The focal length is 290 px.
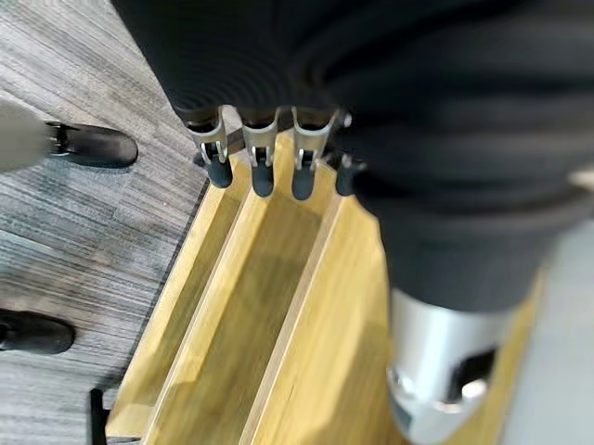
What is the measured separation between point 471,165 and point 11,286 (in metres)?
0.646

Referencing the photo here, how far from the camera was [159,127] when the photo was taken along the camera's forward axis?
546 mm

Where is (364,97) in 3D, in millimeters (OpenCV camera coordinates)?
(11, -25, 51)

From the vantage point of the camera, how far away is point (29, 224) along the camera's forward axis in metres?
0.460

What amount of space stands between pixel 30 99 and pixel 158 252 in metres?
0.310

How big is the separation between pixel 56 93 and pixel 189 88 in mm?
574

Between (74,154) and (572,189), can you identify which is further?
(74,154)

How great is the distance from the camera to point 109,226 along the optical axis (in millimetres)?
519

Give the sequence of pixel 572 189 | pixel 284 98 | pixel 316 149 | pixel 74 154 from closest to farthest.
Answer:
pixel 572 189 → pixel 284 98 → pixel 316 149 → pixel 74 154

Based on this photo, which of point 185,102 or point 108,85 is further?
point 108,85

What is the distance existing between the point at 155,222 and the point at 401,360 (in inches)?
22.81

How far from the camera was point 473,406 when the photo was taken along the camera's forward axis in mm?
78

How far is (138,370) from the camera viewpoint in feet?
1.577

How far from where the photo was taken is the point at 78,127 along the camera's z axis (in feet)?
1.523

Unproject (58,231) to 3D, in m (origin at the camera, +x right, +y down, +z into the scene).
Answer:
(-0.408, -0.014, 0.482)

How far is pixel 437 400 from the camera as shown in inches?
2.89

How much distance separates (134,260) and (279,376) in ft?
1.466

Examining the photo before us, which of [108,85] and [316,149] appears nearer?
[316,149]

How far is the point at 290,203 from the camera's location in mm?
406

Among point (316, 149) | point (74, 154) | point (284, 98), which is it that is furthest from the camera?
point (74, 154)

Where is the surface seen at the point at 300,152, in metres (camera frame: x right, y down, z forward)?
(-0.001, -0.044, 0.144)

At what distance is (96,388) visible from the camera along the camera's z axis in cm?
53.2

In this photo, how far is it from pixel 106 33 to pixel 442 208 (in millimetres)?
666
